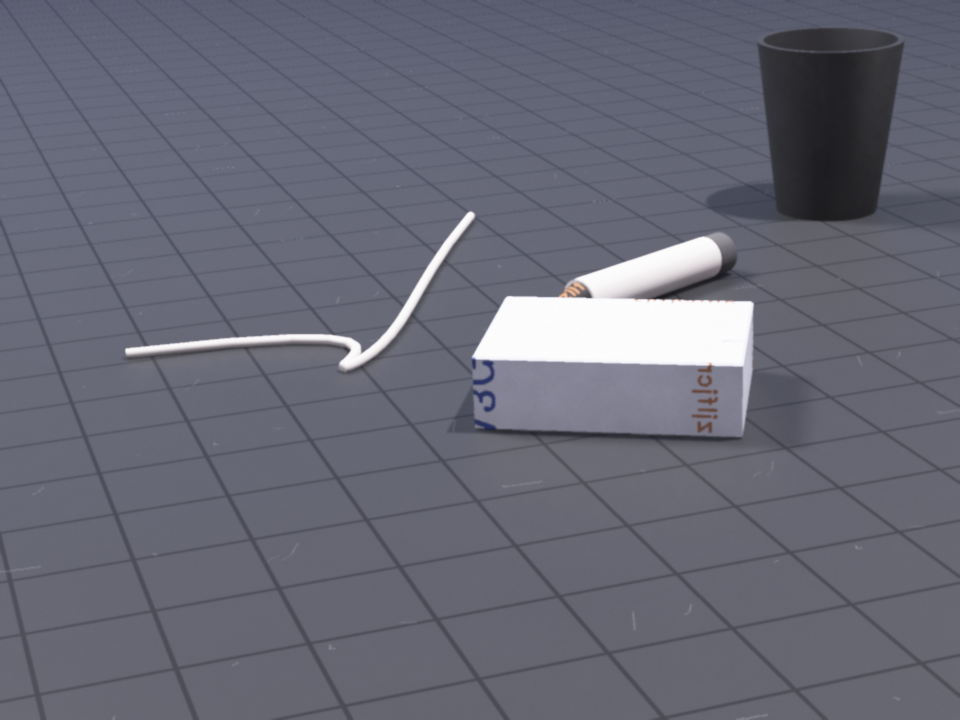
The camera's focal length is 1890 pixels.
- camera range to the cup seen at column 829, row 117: 903 millimeters.
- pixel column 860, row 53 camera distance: 890 millimeters.
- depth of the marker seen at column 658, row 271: 812 millimeters.
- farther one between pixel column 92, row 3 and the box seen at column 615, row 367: Pixel column 92, row 3.
